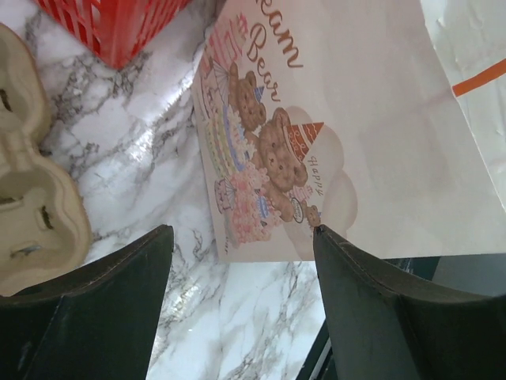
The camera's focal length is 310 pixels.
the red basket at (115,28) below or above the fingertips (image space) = above
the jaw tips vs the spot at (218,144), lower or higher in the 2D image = lower
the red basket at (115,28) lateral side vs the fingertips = left
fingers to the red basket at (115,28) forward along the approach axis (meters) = 0.172
